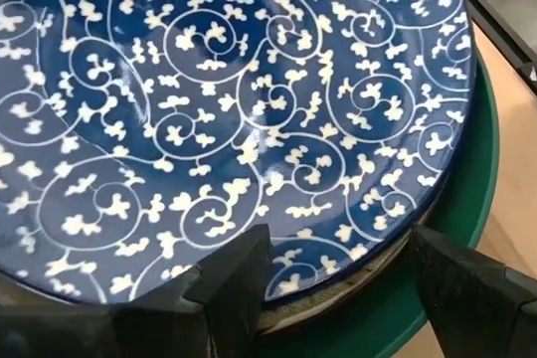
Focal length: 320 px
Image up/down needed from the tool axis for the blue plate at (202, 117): up
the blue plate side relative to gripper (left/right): left
